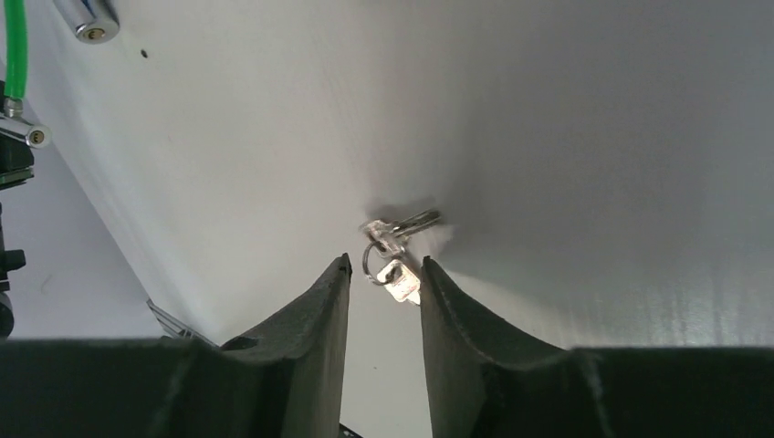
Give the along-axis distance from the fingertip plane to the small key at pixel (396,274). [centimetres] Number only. 0.5
